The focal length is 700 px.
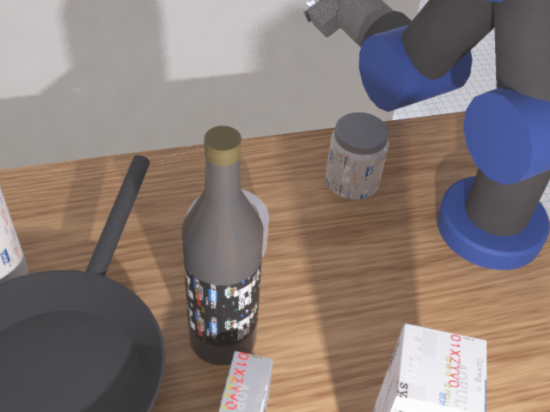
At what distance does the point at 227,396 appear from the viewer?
64.4 cm

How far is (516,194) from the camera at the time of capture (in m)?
0.806

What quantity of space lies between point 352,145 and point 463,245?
0.185 m

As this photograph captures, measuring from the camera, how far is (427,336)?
553 mm

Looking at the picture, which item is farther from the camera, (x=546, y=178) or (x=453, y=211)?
(x=453, y=211)

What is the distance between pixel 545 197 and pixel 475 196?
53.20 inches

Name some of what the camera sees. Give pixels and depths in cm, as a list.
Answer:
- jar (357, 155): 87.5 cm
- bottle (223, 256): 62.0 cm

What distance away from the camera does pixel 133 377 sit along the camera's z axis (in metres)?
0.741

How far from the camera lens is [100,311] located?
78.7 centimetres

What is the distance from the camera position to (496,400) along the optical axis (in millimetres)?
750

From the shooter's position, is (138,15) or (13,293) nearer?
(13,293)

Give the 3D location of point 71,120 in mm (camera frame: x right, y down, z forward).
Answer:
(-365, -153, 1252)

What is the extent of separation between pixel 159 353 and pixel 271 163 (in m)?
0.349

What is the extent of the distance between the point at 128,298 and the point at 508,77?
1.551 feet

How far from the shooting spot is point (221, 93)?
1.288m

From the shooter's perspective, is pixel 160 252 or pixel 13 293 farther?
pixel 160 252

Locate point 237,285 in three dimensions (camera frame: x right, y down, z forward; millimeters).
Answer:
(-35, 75, 654)

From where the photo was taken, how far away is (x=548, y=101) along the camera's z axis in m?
0.726
